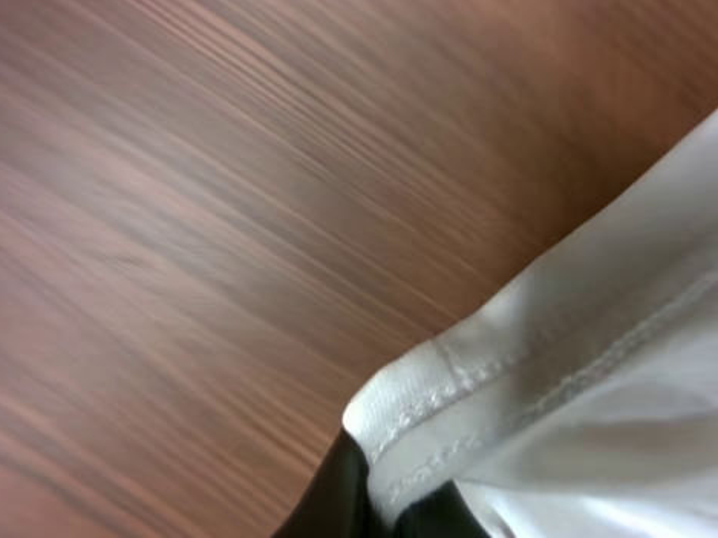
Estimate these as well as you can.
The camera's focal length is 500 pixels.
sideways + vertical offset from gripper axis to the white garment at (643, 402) 7.2 cm to the right, then 2.2 cm down
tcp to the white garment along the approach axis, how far Around 3.5 cm
